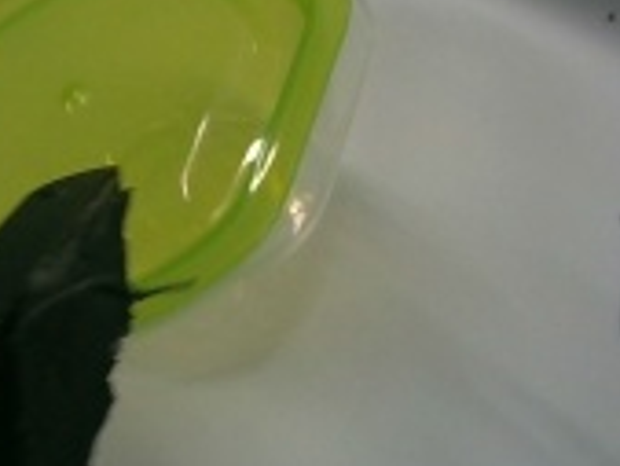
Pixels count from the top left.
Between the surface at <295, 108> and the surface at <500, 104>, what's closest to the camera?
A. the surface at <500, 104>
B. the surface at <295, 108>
B
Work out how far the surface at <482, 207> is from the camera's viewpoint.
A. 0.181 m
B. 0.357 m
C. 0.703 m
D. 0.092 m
A
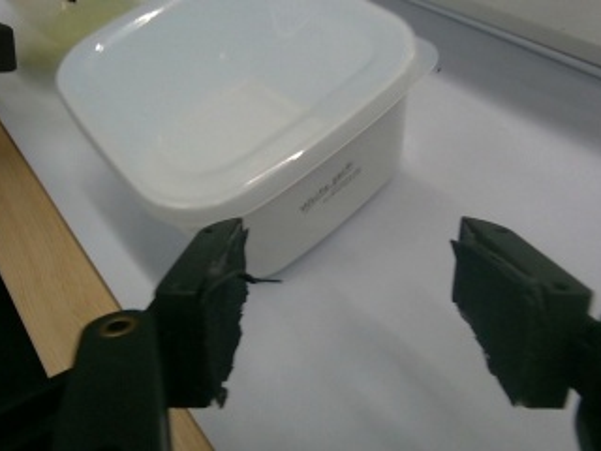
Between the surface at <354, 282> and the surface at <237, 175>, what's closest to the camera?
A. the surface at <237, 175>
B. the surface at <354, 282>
A
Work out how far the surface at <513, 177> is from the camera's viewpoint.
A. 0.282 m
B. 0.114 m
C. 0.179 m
C
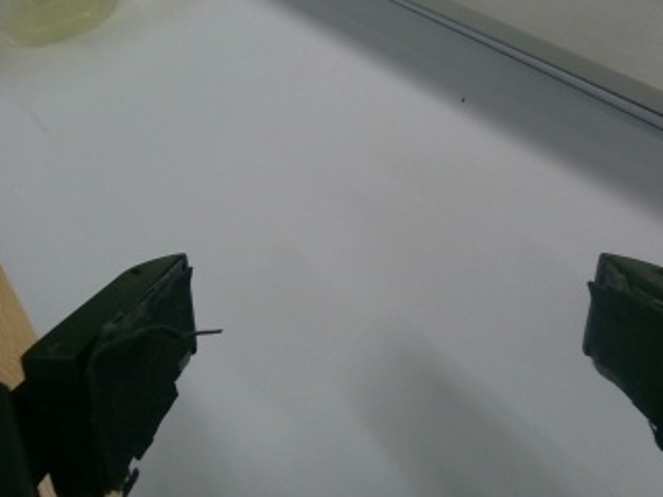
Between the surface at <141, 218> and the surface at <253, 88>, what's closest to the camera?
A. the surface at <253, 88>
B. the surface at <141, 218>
B
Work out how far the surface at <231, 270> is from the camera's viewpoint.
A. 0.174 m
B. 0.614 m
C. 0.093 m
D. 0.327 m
A
